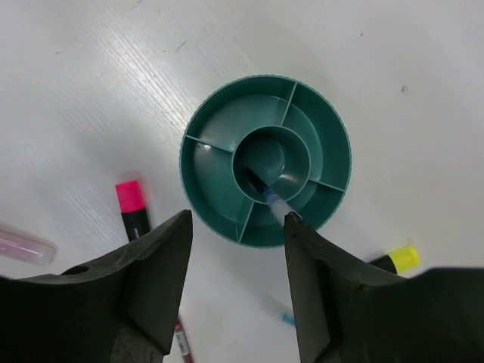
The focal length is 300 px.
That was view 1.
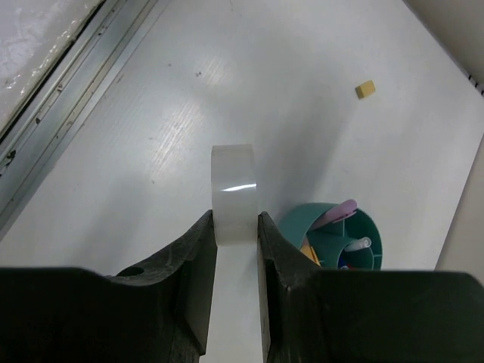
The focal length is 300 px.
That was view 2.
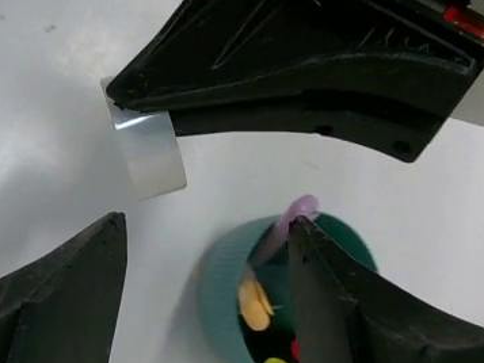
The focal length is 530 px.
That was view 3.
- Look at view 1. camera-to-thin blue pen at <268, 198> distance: 8.7 inches.
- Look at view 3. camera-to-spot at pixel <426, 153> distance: 26.2 inches.
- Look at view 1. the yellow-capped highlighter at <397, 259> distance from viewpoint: 14.2 inches.
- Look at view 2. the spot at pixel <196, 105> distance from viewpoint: 16.4 inches.
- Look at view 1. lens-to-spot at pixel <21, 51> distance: 12.5 inches.
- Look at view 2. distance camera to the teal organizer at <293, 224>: 16.2 inches.
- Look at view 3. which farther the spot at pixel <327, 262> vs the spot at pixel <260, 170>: The spot at pixel <260, 170>.
